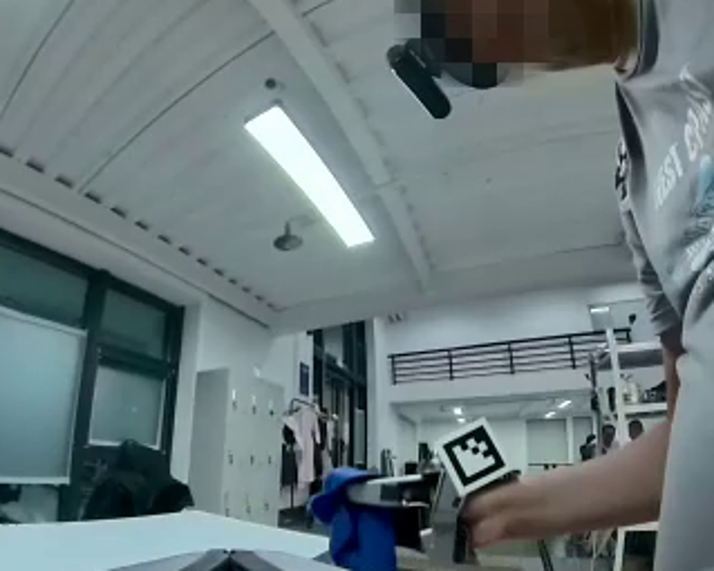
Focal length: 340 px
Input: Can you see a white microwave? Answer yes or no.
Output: no
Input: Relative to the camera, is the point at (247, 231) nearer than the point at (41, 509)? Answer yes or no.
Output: no
